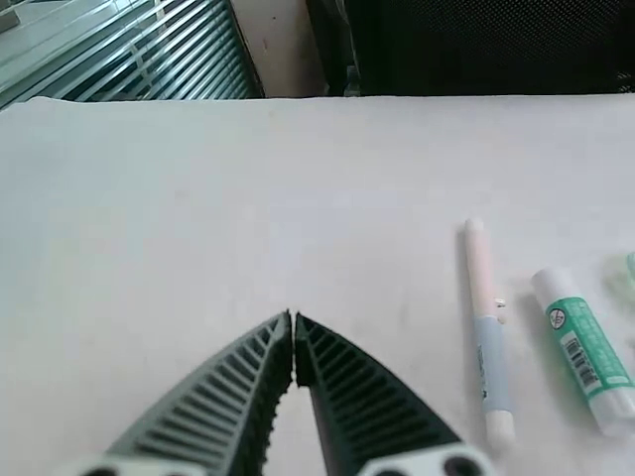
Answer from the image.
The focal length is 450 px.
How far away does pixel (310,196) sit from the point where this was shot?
About 32.6 centimeters.
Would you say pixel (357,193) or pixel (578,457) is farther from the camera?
Pixel (357,193).
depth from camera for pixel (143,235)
About 33.0 centimeters.
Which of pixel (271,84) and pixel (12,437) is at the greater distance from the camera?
Pixel (271,84).
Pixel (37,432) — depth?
About 23.5 centimeters.
